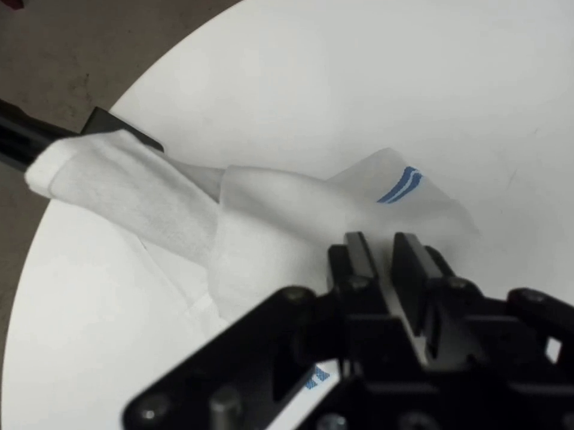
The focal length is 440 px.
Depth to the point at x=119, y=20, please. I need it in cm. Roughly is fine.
112 cm
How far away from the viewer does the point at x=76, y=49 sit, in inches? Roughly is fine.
45 in
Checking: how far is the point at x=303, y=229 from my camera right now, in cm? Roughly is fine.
18 cm
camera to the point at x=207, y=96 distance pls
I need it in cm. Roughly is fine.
45 cm
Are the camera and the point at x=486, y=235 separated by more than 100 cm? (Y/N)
N
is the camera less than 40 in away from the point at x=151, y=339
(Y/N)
Y
